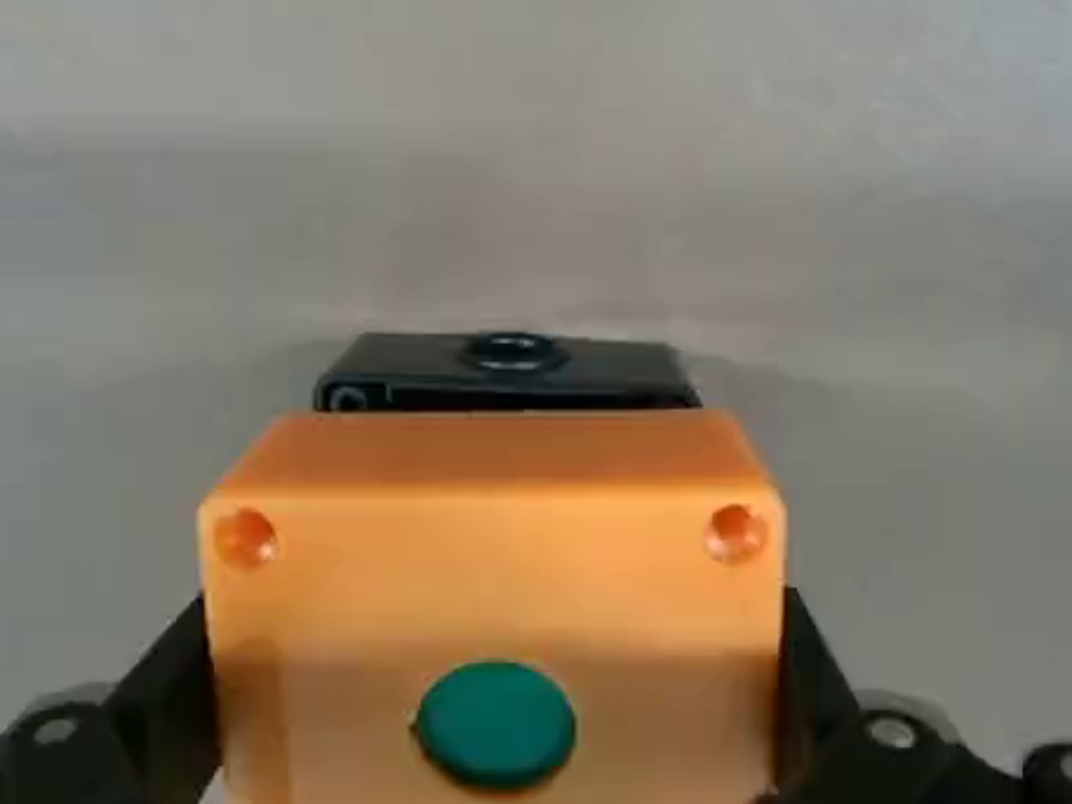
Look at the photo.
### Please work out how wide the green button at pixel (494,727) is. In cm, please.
A grasp on the green button at pixel (494,727) requires a jaw opening of about 2.0 cm.

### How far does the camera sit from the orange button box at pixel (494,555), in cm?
The distance from the camera to the orange button box at pixel (494,555) is 11.6 cm.

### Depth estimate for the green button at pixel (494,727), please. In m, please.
The green button at pixel (494,727) lies at roughly 0.120 m from the camera.

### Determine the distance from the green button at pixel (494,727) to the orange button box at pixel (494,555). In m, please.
The green button at pixel (494,727) and the orange button box at pixel (494,555) are 0.024 m apart.

